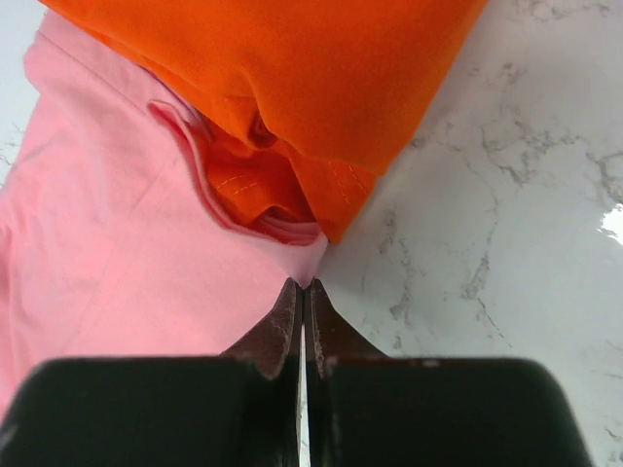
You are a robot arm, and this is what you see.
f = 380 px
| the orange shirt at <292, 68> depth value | 8.8cm. |
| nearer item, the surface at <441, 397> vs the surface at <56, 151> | The surface at <441, 397>. |
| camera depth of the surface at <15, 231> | 27.9cm. |
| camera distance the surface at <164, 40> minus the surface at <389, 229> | -2.8cm. |
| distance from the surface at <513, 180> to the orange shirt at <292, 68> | 7.6cm. |
